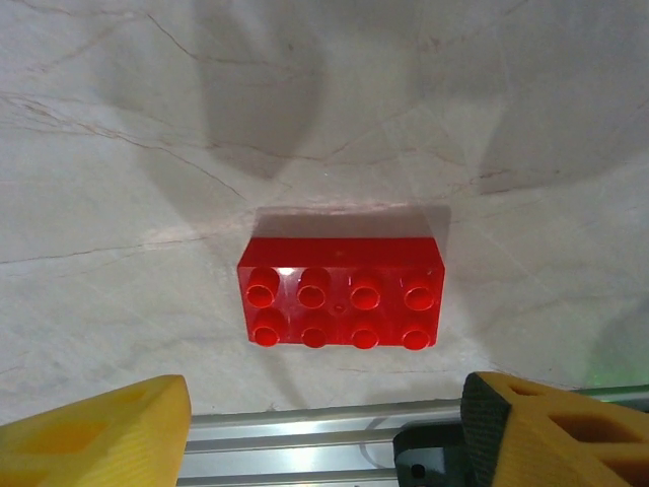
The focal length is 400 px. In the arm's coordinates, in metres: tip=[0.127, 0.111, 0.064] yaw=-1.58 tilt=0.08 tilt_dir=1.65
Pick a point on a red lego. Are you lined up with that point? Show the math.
Red lego: at (363, 293)
Where the gripper would land: (334, 301)
Error right in the image ≈ 0.010 m
Error up in the image ≈ 0.004 m
Image right, in the arm's axes = (cos(yaw), sin(yaw)) = (cos(-1.58), sin(-1.58)) = (-0.009, -1.000)
Image up, in the arm's axes = (-sin(yaw), cos(yaw)) = (1.000, -0.009)
Move = error right × image right + error up × image up = 0.010 × (-0.009, -1.000) + 0.004 × (1.000, -0.009) = (0.004, -0.010) m
Target = tip + move = (0.127, 0.111) + (0.004, -0.010) = (0.131, 0.101) m
Distance to move = √(0.004² + (-0.010)²) = 0.011 m
Lined up (within 0.02 m)? 0.011 < 0.02, so yes
